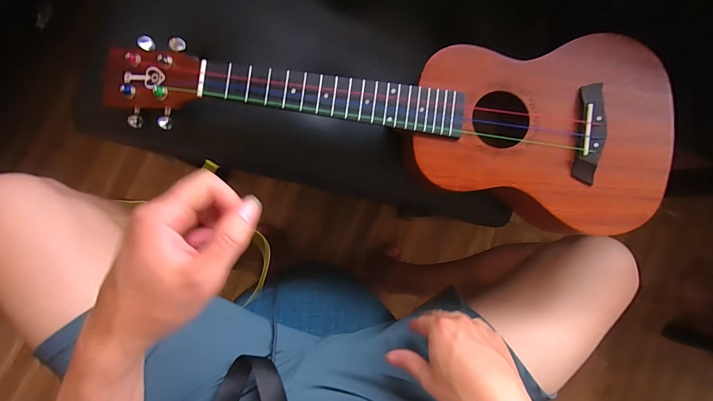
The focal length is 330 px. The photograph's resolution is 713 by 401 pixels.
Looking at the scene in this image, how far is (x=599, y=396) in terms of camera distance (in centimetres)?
101.6

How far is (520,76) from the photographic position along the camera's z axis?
34.2 centimetres

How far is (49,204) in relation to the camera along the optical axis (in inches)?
14.10

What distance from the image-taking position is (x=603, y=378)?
1020mm

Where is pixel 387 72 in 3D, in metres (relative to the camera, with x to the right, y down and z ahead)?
(0.038, -0.159, 0.408)

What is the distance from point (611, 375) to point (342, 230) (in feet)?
3.116

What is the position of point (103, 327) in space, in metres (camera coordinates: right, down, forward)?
(-0.154, 0.078, 0.201)

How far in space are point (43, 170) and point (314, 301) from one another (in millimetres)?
976

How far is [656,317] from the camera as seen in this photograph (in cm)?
108.1

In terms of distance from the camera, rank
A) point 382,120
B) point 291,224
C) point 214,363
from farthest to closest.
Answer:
point 291,224 → point 214,363 → point 382,120

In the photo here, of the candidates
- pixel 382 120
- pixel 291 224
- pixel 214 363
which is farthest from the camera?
pixel 291 224

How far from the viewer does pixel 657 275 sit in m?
1.105

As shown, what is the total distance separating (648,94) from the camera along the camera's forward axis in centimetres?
34.9

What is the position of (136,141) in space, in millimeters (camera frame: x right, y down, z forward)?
(-256, -69, 383)

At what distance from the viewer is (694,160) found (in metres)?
1.105

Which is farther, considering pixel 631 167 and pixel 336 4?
pixel 336 4

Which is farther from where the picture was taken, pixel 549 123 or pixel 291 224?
pixel 291 224

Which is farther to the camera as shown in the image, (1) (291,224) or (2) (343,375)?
(1) (291,224)

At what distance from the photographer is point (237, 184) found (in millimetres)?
850

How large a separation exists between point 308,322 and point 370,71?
362 mm

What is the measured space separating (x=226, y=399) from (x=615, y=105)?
513 mm

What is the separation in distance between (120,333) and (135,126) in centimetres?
26.0

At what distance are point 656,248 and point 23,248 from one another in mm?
1574
